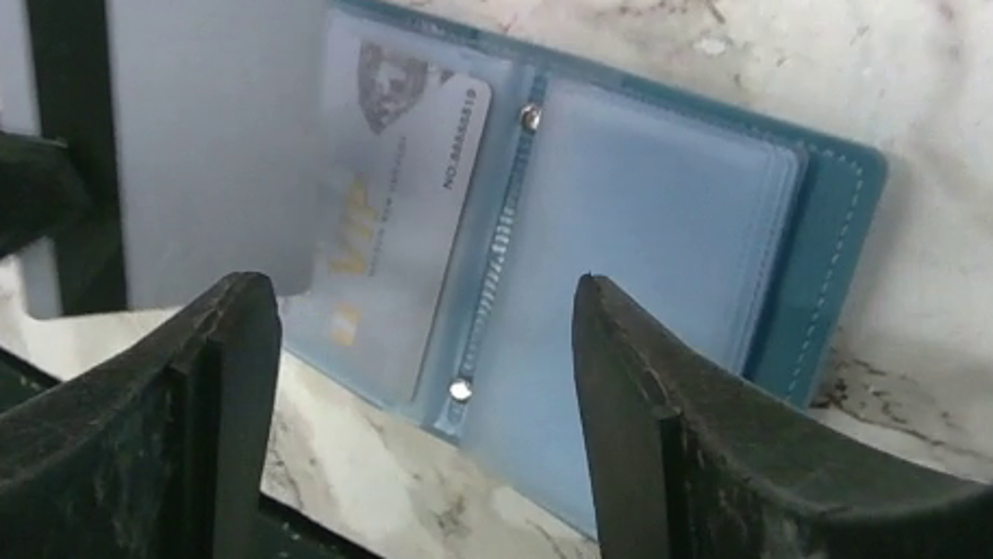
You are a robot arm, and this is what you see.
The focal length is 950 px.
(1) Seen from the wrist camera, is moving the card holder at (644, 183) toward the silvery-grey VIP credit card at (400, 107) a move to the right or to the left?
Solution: left
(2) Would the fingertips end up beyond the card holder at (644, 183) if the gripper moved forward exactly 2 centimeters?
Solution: nope
